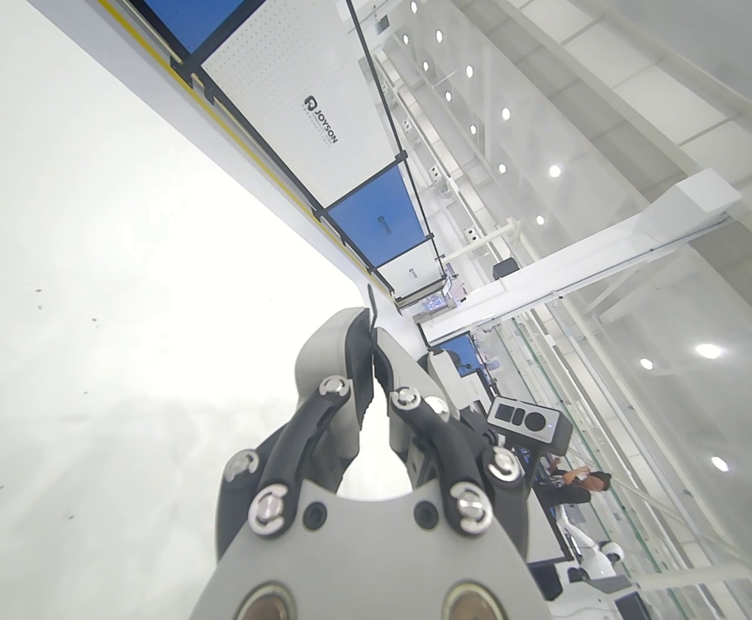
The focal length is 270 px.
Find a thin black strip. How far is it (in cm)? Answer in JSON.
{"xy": [338, 201], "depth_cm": 230.9}
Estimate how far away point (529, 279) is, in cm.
303.1
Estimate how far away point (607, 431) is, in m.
4.283
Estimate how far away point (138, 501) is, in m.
0.159
